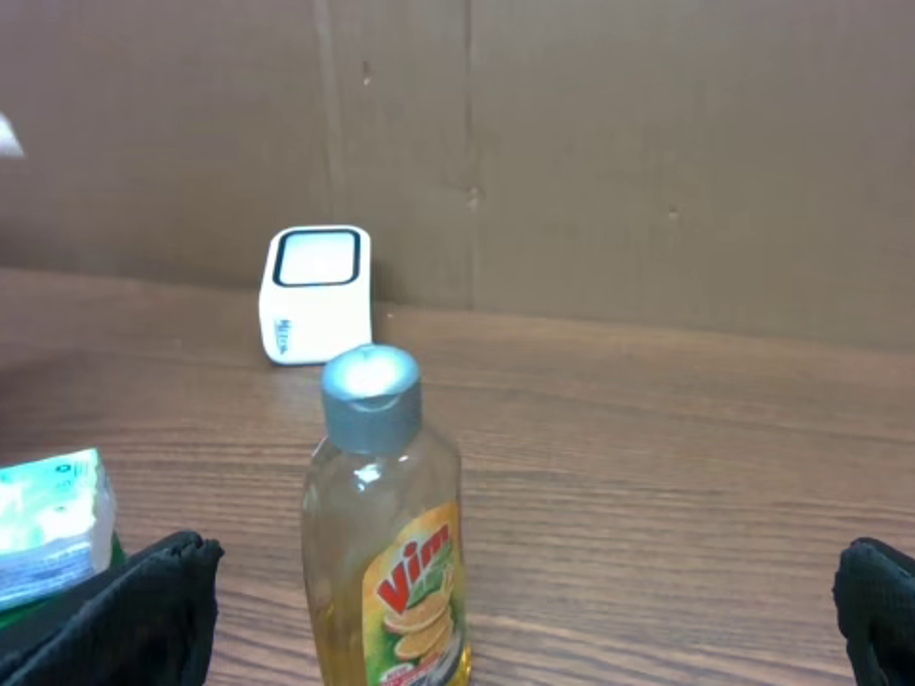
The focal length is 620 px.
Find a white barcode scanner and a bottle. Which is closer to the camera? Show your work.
White barcode scanner: at (315, 324), depth ≈ 51.4 cm
Bottle: at (380, 504), depth ≈ 19.8 cm
Compare the depths: 19.8 < 51.4
Closer to the camera: bottle
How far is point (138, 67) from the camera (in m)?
0.610
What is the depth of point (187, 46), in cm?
59.2
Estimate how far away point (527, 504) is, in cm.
38.1
